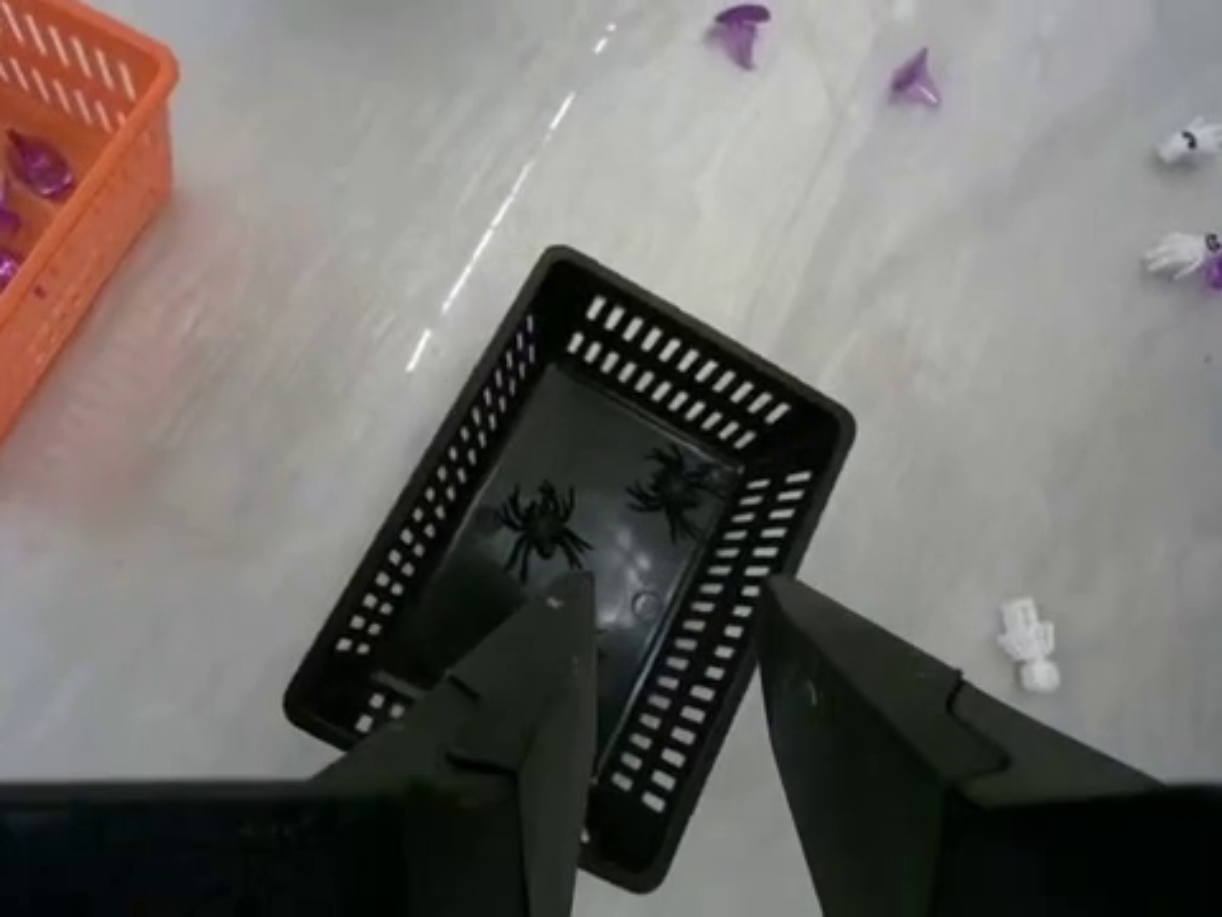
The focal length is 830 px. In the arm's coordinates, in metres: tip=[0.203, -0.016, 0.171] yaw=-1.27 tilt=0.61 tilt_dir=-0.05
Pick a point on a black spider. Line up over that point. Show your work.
Black spider: at (538, 520)
Spot straight below the gripper: (513, 635)
Gap right in the picture ≈ 0.007 m
Gap up in the picture ≈ 0.039 m
Picture right, in the arm's axes = (cos(yaw), sin(yaw)) = (cos(-1.27), sin(-1.27)) = (0.296, -0.955)
Picture up, in the arm's axes = (-sin(yaw), cos(yaw)) = (0.955, 0.296)
Move = gap right × picture right + gap up × picture up = 0.007 × (0.296, -0.955) + 0.039 × (0.955, 0.296) = (0.039, 0.005) m
Goal = tip + move = (0.203, -0.016) + (0.039, 0.005) = (0.242, -0.011) m
Distance to move = √(0.039² + 0.005²) = 0.039 m
Already lined up (within 0.02 m)? 0.039 ≥ 0.02, so no
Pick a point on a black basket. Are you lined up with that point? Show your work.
Black basket: at (625, 408)
Spot straight below the gripper: (513, 635)
Gap right in the picture ≈ 0.038 m
Gap up in the picture ≈ 0.080 m
Picture right, in the arm's axes = (cos(yaw), sin(yaw)) = (cos(-1.27), sin(-1.27)) = (0.296, -0.955)
Picture up, in the arm's axes = (-sin(yaw), cos(yaw)) = (0.955, 0.296)
Move = gap right × picture right + gap up × picture up = 0.038 × (0.296, -0.955) + 0.080 × (0.955, 0.296) = (0.088, -0.013) m
Goal = tip + move = (0.203, -0.016) + (0.088, -0.013) = (0.291, -0.029) m
Distance to move = √(0.088² + (-0.013)²) = 0.089 m
Lined up (within 0.02 m)? 0.089 ≥ 0.02, so no
